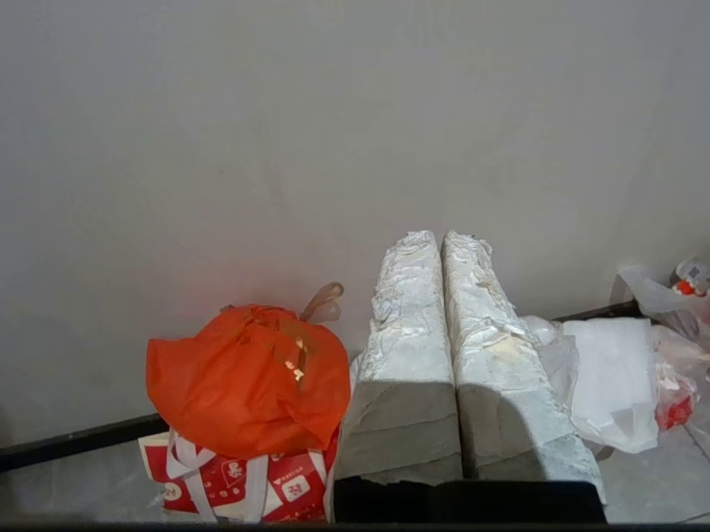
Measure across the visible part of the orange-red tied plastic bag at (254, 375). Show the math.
Actual size ≈ 24.1 cm
Edge pixels: (147, 388), (346, 364)
Size in pixels = √((346 - 147)² + (388 - 364)²) = 200 px
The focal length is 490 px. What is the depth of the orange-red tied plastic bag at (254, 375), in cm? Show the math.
Distance from the camera = focal length · actual size / size in pixels = 490 · 24.1 / 200 = 59.0 cm
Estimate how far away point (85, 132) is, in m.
0.51
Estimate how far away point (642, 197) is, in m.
0.78
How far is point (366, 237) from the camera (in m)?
0.69
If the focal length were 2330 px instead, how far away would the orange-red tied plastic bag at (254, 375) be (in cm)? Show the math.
Distance from the camera = focal length · actual size / size in pixels = 2330 · 24.1 / 200 = 280.8 cm
